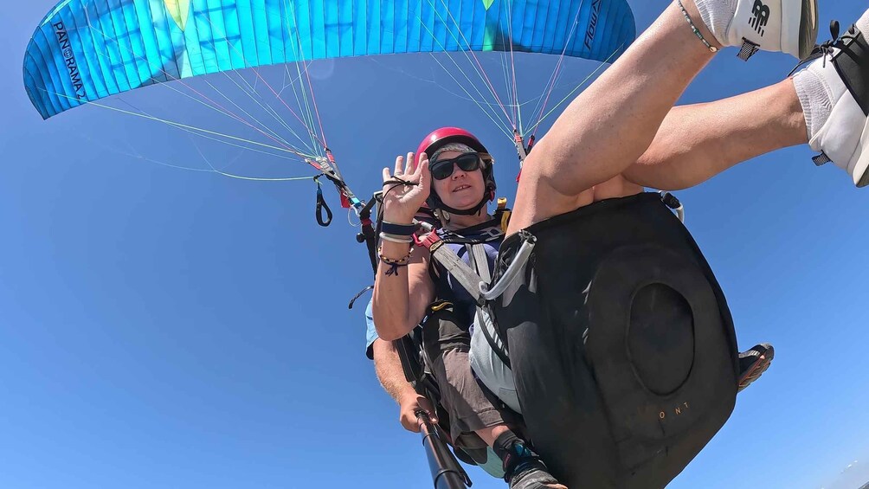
how far away is the red helmet from the camera in this shot Answer: 171.9 cm
Does the black sunglasses appear closer to the camera than pixel (623, 380) in this picture? Answer: no
Could you estimate how far pixel (642, 342) is from the camera? Answer: 93.8 cm
What's the camera's distance to pixel (713, 334)? Answer: 98.7 cm
If I drew a straight line from the black sunglasses at (457, 162) to the red helmet at (468, 142), how long would it be? Answer: 11.9 cm
depth from camera for pixel (481, 408) Answer: 122.6 cm
